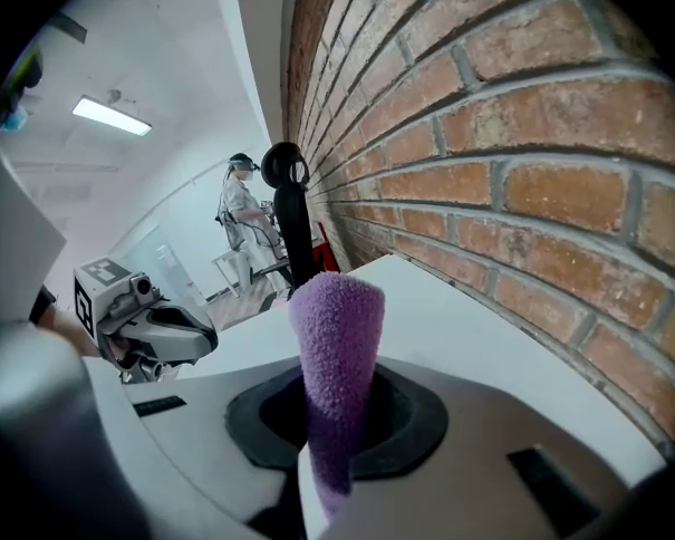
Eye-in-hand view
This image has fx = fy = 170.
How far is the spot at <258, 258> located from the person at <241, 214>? 40.9 cm
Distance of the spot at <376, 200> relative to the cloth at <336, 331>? 36.7 cm
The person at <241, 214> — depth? 122.1 cm
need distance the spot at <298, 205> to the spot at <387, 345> 53.4 cm
